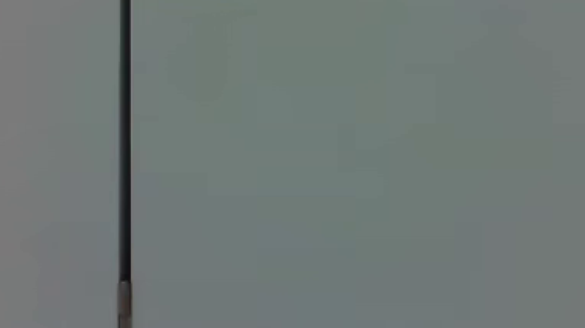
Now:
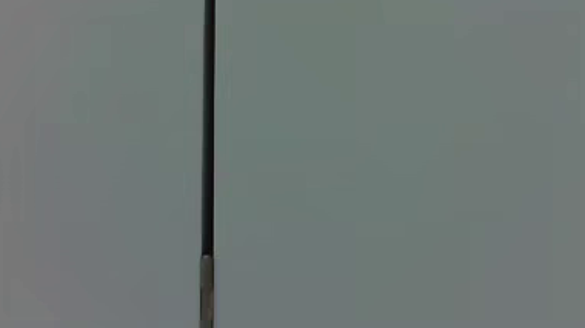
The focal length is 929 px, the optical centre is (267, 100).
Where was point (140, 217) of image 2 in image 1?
[58, 245]
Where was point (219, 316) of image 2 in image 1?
out of view
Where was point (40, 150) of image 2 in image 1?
out of view
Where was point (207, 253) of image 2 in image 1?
[124, 278]
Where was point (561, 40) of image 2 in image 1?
[460, 69]
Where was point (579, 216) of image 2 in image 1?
[481, 235]
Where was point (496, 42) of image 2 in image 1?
[399, 70]
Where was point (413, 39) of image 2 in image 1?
[321, 68]
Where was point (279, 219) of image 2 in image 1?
[195, 244]
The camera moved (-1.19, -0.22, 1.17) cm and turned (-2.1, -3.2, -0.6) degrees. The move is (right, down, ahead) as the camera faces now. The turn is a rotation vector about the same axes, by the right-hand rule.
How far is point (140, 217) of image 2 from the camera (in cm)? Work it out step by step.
In image 1: (58, 245)
Lens distortion: small
With the camera's turn undone = (58, 245) rotated by (2.1, 3.2, 0.6) degrees = (111, 207)
Shift in x = 111 - 140 = -29 px
Pixels from centre = 111 - 267 = -156 px
Depth = (focal length * move right - pixels from centre * move ahead) / shift = (929 * (-1.19) - (-156) * 1.17) / (-29) = (-1105.51 - (-182.52)) / (-29) = -922.99 / (-29) = 31.8 cm
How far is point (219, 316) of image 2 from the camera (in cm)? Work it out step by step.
In image 1: out of view, so can't triangulate
Depth ≈ 32.3 cm
